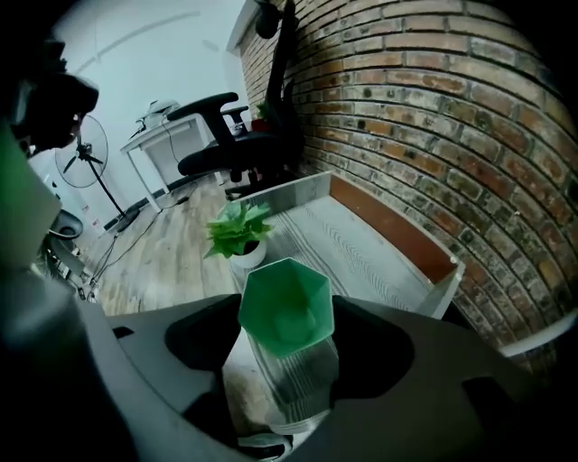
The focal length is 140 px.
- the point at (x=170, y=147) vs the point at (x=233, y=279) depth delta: 40 in
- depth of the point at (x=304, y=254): 9 in
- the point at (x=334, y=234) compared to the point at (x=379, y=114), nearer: the point at (x=334, y=234)
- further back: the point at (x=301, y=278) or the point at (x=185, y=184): the point at (x=185, y=184)
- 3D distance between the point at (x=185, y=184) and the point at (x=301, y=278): 85 in
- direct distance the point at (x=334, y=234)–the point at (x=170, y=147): 80 in
